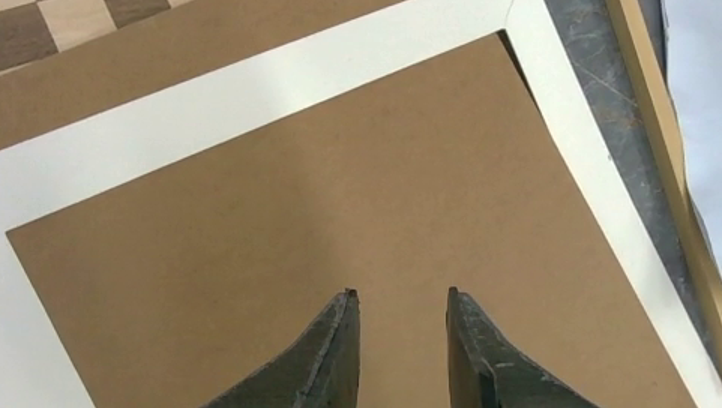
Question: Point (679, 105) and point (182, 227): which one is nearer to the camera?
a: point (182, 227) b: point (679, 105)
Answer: a

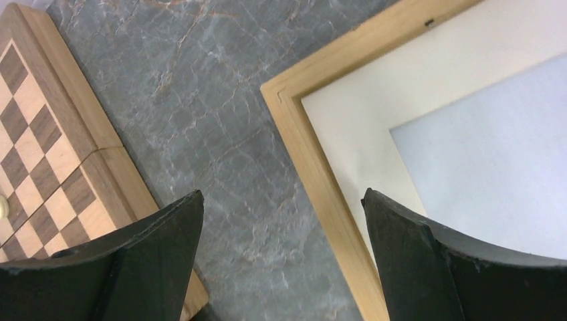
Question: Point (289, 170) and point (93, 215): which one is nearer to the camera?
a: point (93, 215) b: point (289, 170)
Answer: b

